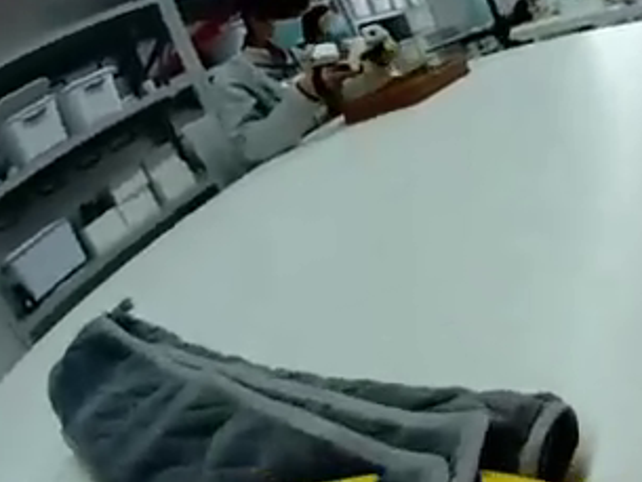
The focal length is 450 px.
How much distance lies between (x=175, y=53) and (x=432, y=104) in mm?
2586

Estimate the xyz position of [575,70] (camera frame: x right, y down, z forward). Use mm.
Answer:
(456, -335, 696)

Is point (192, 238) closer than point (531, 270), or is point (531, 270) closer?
point (531, 270)

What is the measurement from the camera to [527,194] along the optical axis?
32.8 centimetres

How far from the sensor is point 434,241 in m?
0.33

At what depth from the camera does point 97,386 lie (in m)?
0.28

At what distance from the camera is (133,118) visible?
8.882 ft

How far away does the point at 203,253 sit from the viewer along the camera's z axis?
2.206ft

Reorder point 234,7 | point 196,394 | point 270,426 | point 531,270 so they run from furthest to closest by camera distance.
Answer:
1. point 234,7
2. point 531,270
3. point 196,394
4. point 270,426

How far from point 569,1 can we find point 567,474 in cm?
351.2

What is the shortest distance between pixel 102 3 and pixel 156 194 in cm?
150.0

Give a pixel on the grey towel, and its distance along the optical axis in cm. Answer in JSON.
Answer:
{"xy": [285, 428], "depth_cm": 15.2}

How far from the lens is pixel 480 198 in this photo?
1.184ft

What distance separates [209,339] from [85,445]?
0.17 metres

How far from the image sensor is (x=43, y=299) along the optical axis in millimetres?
1912

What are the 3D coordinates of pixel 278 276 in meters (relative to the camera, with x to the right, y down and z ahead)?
(-0.041, 0.033, 0.426)

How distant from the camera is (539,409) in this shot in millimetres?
118
